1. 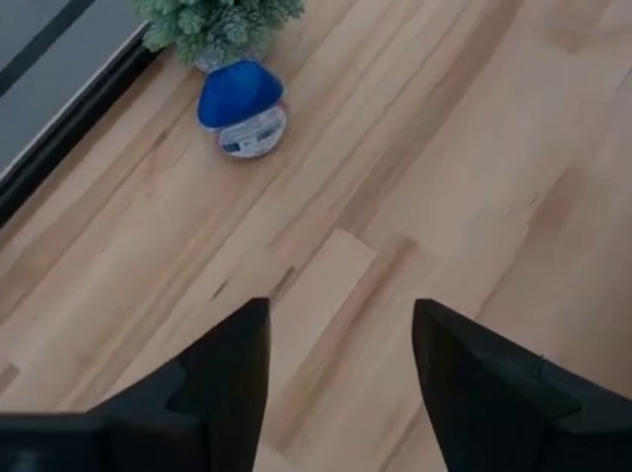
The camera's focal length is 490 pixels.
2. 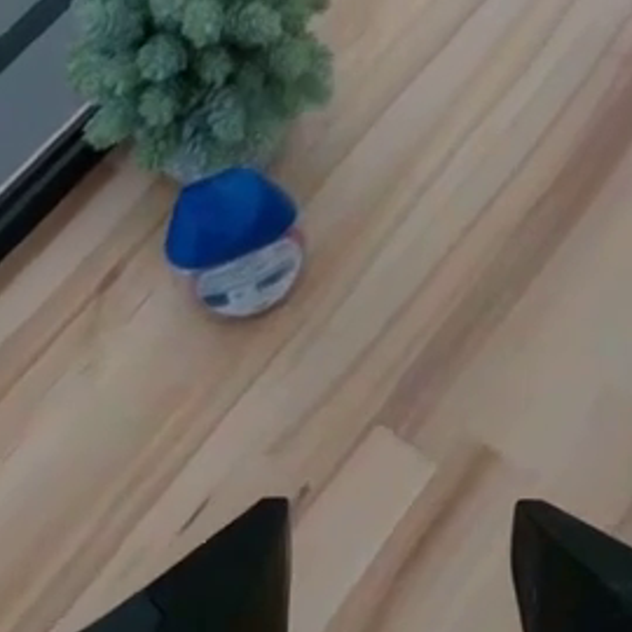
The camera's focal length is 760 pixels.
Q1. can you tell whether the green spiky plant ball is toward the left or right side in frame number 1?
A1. left

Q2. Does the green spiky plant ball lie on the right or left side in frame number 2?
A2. left

